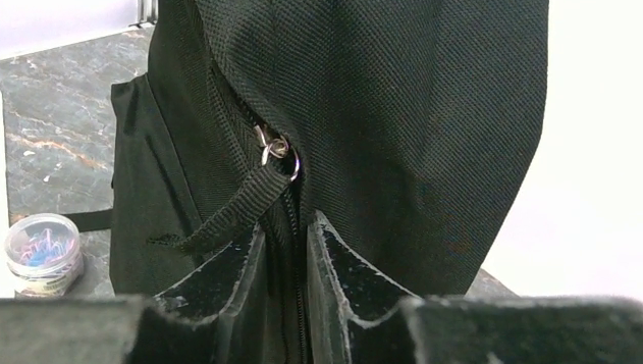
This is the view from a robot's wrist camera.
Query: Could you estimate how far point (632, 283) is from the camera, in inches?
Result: About 19.6 inches
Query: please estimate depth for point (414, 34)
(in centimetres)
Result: About 12.4 centimetres
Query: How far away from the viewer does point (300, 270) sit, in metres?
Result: About 0.138 metres
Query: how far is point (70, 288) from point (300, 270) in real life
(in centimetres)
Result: About 34.4 centimetres
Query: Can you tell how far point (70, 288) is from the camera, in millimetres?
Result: About 390 millimetres
